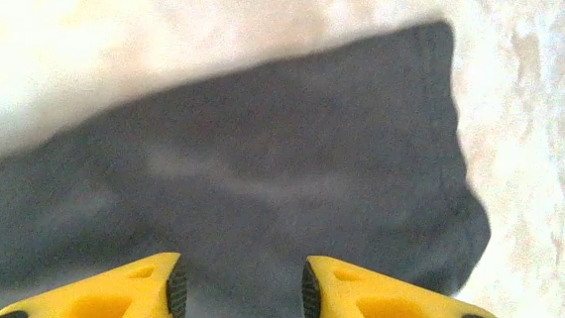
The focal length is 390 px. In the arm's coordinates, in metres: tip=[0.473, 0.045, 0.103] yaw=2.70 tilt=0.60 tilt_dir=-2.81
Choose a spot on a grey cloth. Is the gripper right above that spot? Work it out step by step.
Grey cloth: at (253, 170)
Spot straight below the gripper: (156, 199)
Error right in the image ≈ 0.048 m
Error up in the image ≈ 0.011 m
Image right, in the arm's axes = (cos(yaw), sin(yaw)) = (cos(2.70), sin(2.70)) = (-0.904, 0.427)
Image up, in the arm's axes = (-sin(yaw), cos(yaw)) = (-0.427, -0.904)
Move = error right × image right + error up × image up = 0.048 × (-0.904, 0.427) + 0.011 × (-0.427, -0.904) = (-0.048, 0.011) m
New position = tip + move = (0.473, 0.045) + (-0.048, 0.011) = (0.425, 0.056) m
Distance to move = √((-0.048)² + 0.011²) = 0.049 m
Lined up (within 0.02 m)? 0.049 ≥ 0.02, so no
